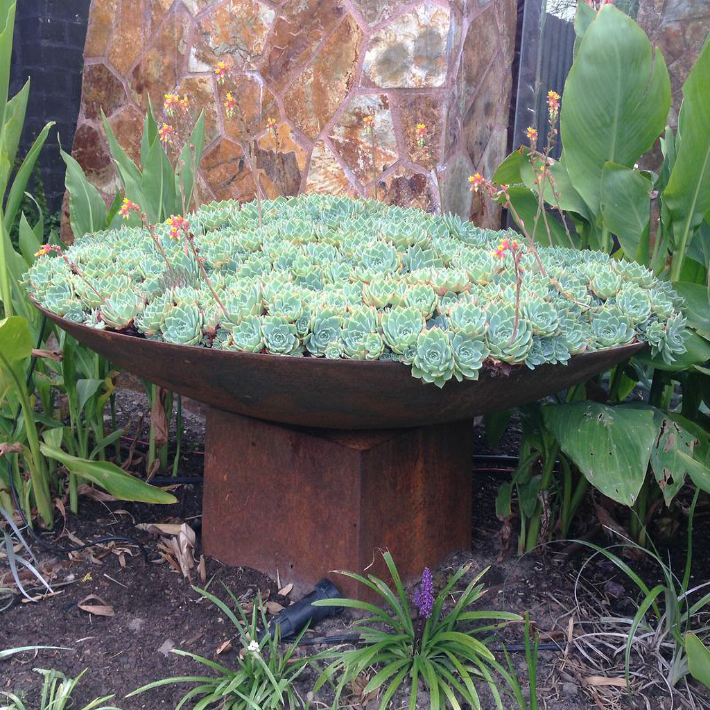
Which of these two is further from the camera: the metal pedestal block, the echeveria rosette at pixel (434,357)?
metal pedestal block

Which of these two is further from the camera: the rusted cast iron bowl, pixel (581,573)?
pixel (581,573)

what depth is pixel (316,534) at
Use cm. Leave out the unit.
204

